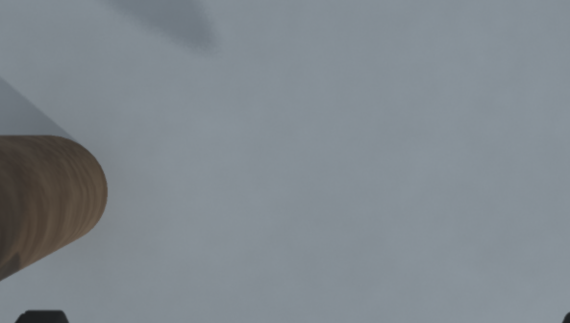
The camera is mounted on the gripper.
Checking: how far is the spot at pixel (137, 9) from my camera right now in inches? 6.0 inches
What's the distance to the spot at pixel (407, 88) from the camera position in inches? 6.1 inches
How far is the spot at pixel (424, 68) from where the picture was taken in inches? 6.1 inches
Where along the depth axis is the spot at pixel (327, 60), counting from the camera in inches? 6.1 inches
What's the range from the camera to the spot at pixel (562, 58) in inches? 6.2 inches
